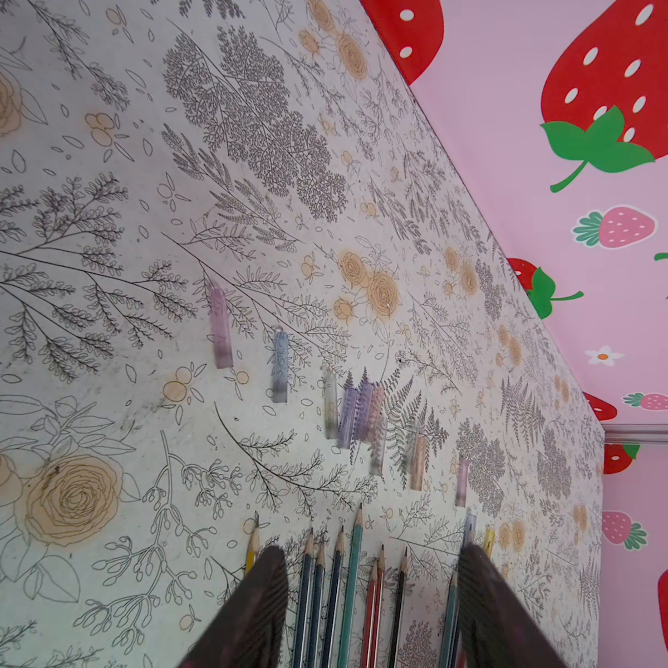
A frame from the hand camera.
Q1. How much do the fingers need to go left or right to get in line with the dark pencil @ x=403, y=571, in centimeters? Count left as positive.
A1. -2.3

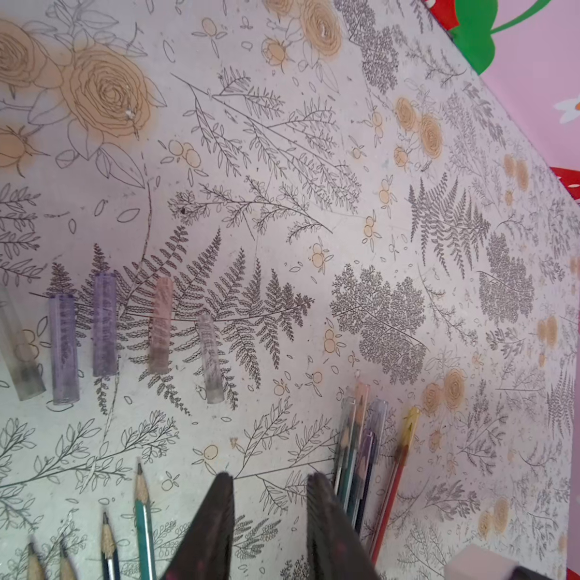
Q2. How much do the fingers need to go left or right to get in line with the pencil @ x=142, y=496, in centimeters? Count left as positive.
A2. 6.6

